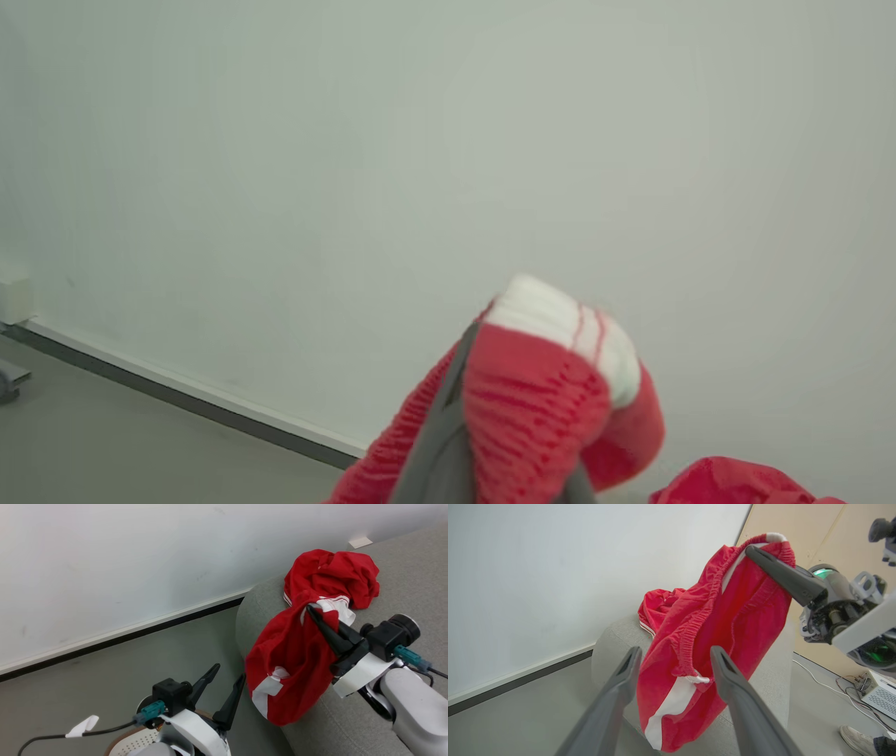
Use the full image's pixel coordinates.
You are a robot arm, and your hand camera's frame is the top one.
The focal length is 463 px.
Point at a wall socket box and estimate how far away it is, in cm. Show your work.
Position in the image: (2, 293)
Opposite edges: (5, 263), (5, 324)
Size in pixels = 324 - 263 = 61 px
True size: about 11.5 cm
Depth = focal length * true size / size in pixels = 463 * 11.5 / 61 = 87.3 cm
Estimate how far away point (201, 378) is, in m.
0.835
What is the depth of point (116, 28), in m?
0.648
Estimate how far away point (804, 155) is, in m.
0.514
